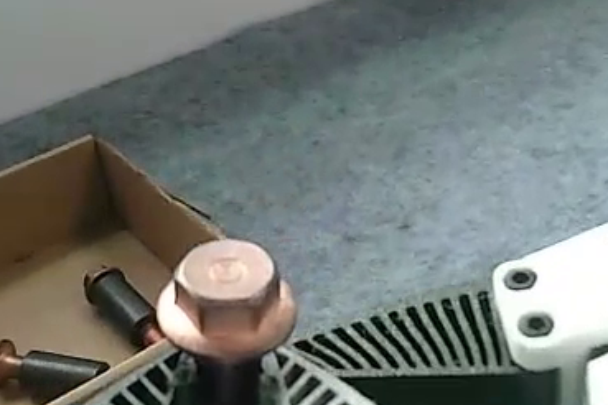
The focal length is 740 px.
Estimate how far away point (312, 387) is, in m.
0.114
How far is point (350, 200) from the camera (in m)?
0.404
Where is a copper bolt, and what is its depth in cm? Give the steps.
Location: (226, 307)
Edge pixels: (226, 241), (226, 359)
Apparent size = 359 - 241 = 118 px
Real size ≈ 1.8 cm
Distance from the camera = focal length · real size / apparent size = 740 · 1.8 / 118 = 11.3 cm
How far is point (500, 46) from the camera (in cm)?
52.7
